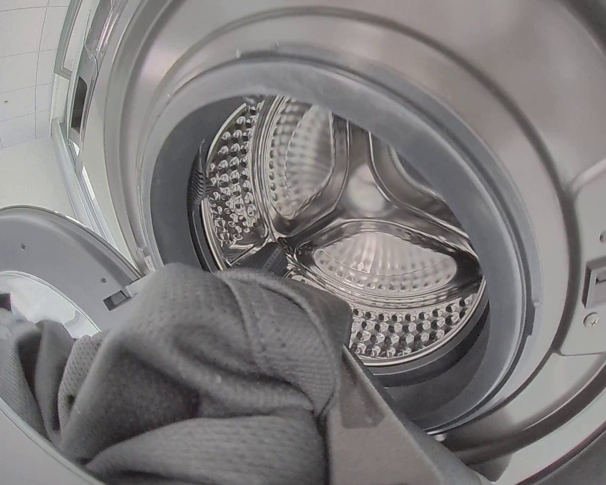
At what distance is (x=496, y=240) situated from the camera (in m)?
0.07

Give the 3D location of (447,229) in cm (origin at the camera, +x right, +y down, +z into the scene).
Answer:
(23.4, -1.6, 34.5)

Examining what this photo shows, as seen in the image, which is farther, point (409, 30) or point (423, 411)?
point (423, 411)

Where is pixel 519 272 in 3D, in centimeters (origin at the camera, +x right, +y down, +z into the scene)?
(8.3, 1.4, 7.1)

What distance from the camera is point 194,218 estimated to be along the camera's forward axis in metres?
0.27

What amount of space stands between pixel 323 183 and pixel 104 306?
0.38 m

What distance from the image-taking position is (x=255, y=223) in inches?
20.16

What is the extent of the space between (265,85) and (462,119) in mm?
78

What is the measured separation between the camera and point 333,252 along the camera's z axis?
49.4 cm

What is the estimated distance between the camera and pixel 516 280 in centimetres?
7.2

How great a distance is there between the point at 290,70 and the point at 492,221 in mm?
95

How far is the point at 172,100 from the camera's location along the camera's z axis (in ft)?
0.38

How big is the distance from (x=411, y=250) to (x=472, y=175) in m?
0.36

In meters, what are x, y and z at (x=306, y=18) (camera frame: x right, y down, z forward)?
(0.001, -0.089, 0.069)

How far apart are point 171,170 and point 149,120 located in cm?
4.6

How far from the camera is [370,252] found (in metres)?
0.45

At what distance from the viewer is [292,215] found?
1.642 ft

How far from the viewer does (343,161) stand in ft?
1.20

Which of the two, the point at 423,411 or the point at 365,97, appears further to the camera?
the point at 423,411

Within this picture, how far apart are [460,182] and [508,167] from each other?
1.8 cm

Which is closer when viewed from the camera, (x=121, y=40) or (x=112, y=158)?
(x=121, y=40)

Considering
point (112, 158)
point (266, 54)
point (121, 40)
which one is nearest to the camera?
point (266, 54)

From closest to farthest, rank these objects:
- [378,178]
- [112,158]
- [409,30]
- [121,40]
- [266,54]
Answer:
[409,30]
[266,54]
[121,40]
[112,158]
[378,178]
